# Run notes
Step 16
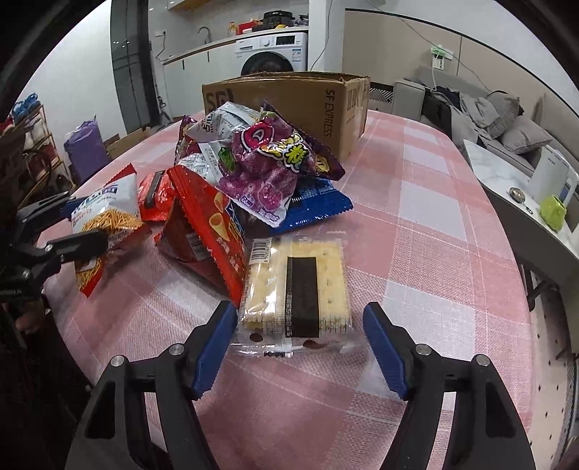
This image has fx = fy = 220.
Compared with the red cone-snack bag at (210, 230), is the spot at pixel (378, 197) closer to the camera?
no
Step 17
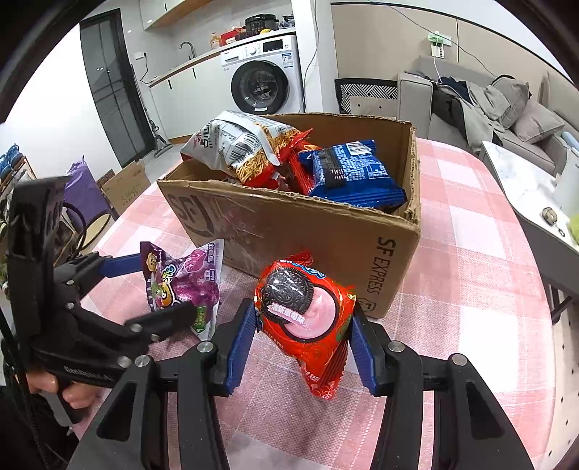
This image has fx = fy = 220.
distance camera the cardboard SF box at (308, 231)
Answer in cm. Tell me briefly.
About 11.6 centimetres from the camera.
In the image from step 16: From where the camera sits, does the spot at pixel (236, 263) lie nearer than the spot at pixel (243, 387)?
no
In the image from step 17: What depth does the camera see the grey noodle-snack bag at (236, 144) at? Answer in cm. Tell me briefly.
Depth: 14.3 centimetres.
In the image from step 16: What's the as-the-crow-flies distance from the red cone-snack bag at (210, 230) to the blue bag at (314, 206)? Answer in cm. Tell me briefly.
Best guess: 8.0 centimetres.
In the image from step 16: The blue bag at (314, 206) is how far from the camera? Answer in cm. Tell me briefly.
About 15.9 centimetres from the camera.
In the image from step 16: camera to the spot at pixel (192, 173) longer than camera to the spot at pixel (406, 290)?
no
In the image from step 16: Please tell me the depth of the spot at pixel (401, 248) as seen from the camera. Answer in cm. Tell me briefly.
15.4 centimetres, roughly.
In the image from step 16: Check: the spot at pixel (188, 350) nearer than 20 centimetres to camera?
yes
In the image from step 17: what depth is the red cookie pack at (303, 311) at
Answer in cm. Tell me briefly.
I'd estimate 9.8 centimetres.
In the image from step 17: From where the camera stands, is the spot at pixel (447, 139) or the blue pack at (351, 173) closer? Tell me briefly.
Looks like the blue pack at (351, 173).
